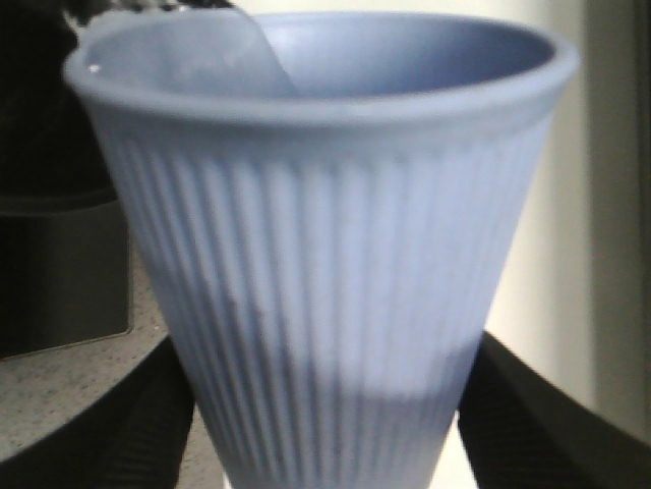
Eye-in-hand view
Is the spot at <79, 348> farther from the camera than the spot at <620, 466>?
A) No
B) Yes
B
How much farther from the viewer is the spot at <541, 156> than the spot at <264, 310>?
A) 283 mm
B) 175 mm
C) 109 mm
A
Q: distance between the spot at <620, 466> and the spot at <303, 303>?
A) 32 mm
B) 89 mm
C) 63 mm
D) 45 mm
D
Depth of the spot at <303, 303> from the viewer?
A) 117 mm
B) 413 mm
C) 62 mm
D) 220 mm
C
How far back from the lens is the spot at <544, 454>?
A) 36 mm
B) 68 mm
B
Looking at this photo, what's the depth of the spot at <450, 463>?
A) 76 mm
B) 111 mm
A
